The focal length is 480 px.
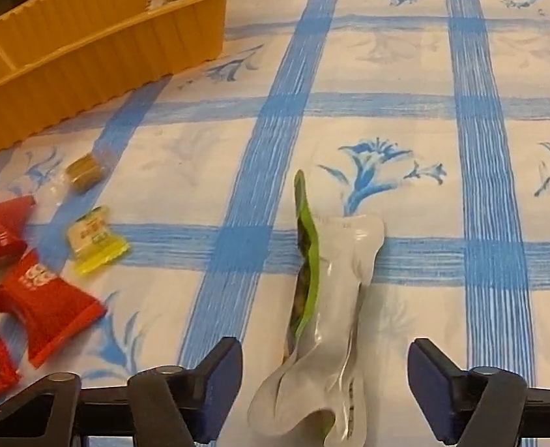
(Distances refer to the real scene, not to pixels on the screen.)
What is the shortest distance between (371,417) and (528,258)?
3.97 inches

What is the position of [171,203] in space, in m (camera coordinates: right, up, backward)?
(-0.058, 0.011, -0.269)

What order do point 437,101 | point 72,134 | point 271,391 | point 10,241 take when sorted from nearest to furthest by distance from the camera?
point 271,391, point 10,241, point 437,101, point 72,134

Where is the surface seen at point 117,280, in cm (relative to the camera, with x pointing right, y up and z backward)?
(-8.1, -2.9, -24.1)

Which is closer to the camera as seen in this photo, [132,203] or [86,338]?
[86,338]

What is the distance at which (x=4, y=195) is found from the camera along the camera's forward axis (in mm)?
318

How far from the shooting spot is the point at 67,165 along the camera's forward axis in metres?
0.320

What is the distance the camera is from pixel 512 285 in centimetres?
19.1

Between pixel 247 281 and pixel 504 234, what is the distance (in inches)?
4.79

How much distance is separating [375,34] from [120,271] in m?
0.250

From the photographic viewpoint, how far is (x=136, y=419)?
0.250ft

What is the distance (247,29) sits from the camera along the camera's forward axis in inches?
15.38

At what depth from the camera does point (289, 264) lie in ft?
0.739

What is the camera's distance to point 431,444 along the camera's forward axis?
158 millimetres

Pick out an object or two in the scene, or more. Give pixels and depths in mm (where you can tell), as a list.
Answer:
- long green-white pouch (332,323)
- yellow-green sweet (94,233): 252 mm
- orange tray (77,41)

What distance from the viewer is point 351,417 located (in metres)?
0.162

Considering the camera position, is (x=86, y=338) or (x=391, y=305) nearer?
(x=391, y=305)

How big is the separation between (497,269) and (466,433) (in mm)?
148
